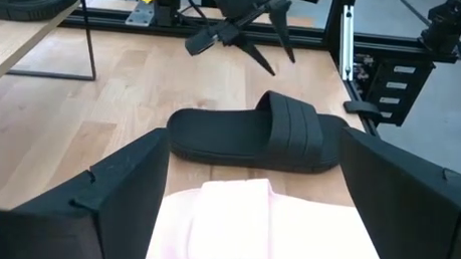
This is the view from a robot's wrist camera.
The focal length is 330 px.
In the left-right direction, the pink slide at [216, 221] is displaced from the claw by two centimetres to the left.
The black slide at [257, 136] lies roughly thirty-two centimetres from the fingertips.
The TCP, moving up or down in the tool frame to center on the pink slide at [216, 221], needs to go sixteen centimetres down.
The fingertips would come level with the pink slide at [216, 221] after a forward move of fourteen centimetres.
